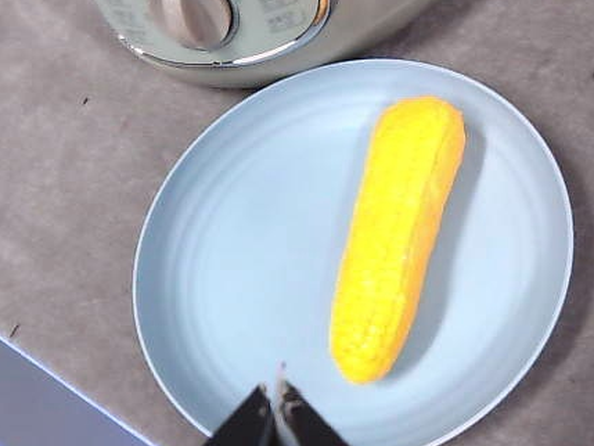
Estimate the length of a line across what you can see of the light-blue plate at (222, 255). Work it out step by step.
Physical span ~ 20.0 cm
Opposite edges: (147, 216), (566, 297)
Span in pixels = sqrt((566 - 147)**2 + (297 - 216)**2) = 427 px
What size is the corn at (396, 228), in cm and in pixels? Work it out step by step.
Physical span ~ 12.9 cm
Opposite edges: (358, 382), (429, 96)
Span in pixels = sqrt((429 - 358)**2 + (382 - 96)**2) = 295 px
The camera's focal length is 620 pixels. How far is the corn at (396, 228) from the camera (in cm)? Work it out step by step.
Depth = focal length * physical span / span in pixels = 620 * 12.9 / 295 = 27.1 cm
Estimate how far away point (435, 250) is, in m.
0.284
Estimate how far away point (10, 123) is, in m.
0.429
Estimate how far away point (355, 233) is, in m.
0.263
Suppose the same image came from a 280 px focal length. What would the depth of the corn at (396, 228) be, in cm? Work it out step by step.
Depth = focal length * physical span / span in pixels = 280 * 12.9 / 295 = 12.2 cm
